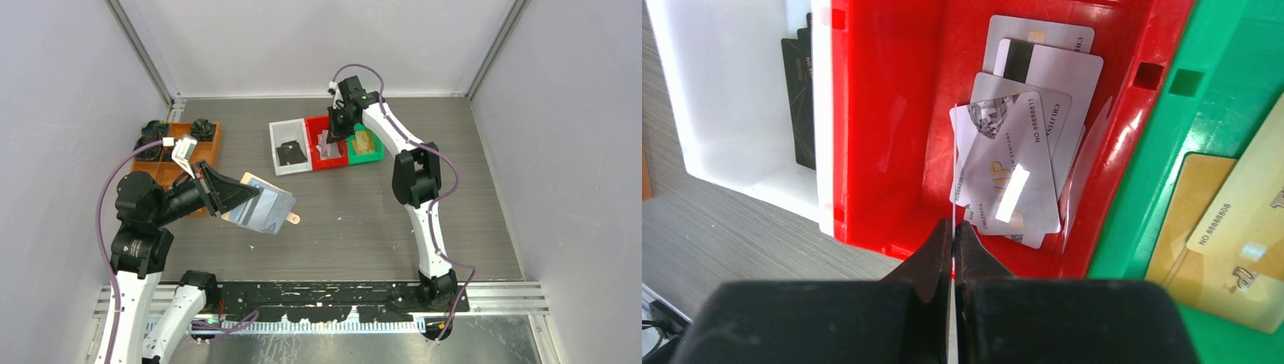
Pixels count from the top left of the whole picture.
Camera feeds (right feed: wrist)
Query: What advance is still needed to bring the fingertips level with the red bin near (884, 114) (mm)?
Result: 51 mm
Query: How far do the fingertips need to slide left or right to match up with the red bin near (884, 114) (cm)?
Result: left 3.4 cm
